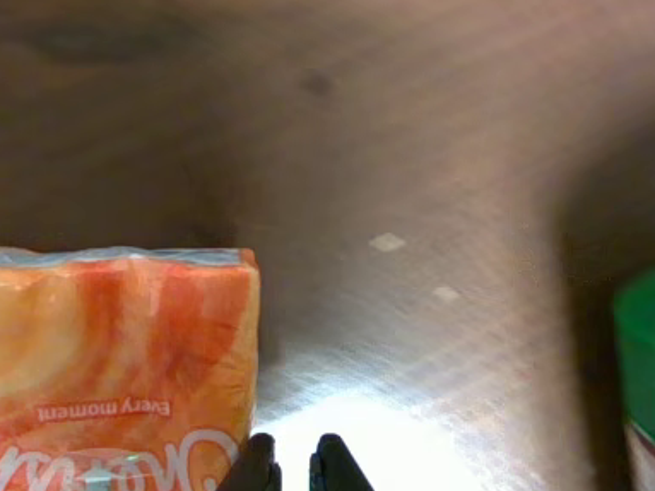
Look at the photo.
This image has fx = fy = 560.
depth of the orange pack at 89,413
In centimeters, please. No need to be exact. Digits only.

8

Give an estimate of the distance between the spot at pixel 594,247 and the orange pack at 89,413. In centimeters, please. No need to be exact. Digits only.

11

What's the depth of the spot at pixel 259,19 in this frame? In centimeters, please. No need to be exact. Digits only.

11

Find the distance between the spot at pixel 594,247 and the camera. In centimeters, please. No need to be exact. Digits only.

13

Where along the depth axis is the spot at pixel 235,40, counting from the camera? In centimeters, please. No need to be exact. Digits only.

11

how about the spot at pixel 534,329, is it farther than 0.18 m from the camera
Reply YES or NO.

NO.

